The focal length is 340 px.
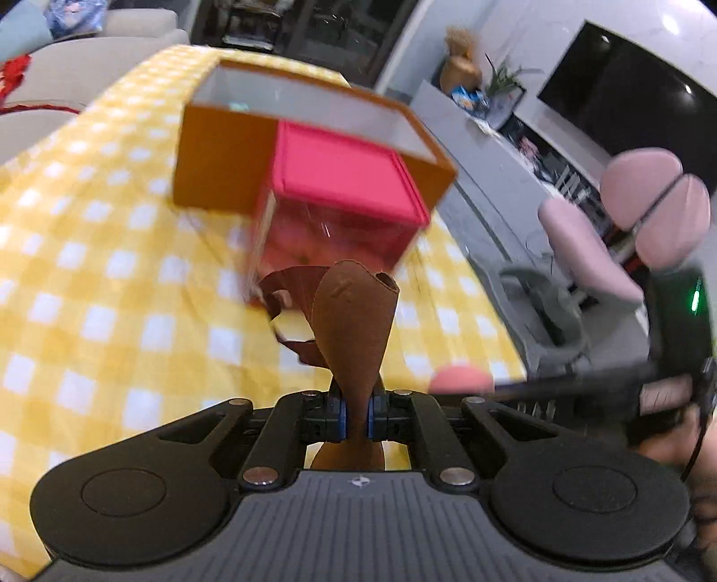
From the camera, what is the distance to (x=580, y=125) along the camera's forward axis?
1282 mm

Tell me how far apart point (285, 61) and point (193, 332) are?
0.938 meters

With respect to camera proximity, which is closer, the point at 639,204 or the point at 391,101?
the point at 391,101

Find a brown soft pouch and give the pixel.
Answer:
(353,323)

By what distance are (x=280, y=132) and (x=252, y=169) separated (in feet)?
0.202

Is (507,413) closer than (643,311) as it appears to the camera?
Yes

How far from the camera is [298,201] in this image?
195mm

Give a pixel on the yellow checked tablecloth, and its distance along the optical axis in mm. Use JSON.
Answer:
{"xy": [90, 286], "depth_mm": 204}

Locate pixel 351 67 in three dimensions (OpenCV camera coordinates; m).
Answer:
(-0.072, -1.966, 2.358)

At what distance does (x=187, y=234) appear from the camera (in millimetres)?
277

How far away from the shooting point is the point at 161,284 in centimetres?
23.7

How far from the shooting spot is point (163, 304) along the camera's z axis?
22.7 cm

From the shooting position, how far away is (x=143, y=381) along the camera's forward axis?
18.7 centimetres

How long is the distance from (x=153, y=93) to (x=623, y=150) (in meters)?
1.762

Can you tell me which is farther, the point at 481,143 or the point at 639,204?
the point at 481,143

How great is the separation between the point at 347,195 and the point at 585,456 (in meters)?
0.192

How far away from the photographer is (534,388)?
0.490 ft

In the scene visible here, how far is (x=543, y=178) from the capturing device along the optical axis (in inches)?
58.51

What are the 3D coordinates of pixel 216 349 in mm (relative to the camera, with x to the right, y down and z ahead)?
(-104, 37, 226)
